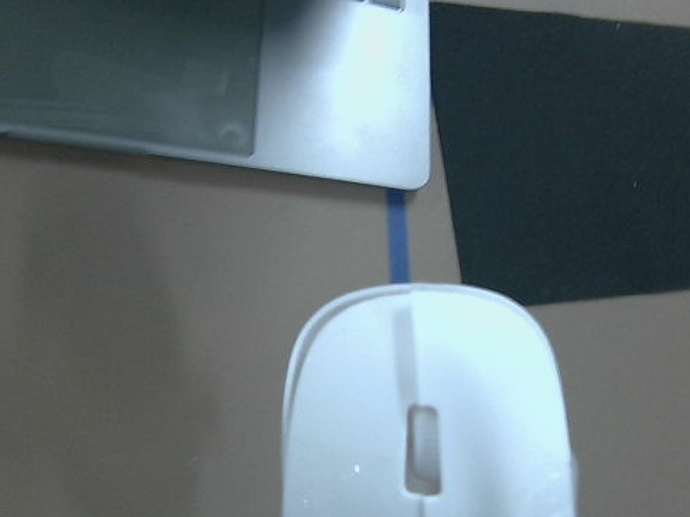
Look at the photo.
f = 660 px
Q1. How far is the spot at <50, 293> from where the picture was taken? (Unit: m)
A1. 0.252 m

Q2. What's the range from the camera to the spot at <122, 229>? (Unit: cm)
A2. 26.5 cm

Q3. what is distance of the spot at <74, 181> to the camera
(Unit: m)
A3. 0.263 m

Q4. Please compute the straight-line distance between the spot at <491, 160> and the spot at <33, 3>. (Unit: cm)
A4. 21.5 cm

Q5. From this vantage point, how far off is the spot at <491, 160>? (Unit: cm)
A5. 32.9 cm

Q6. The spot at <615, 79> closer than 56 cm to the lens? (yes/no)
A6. yes

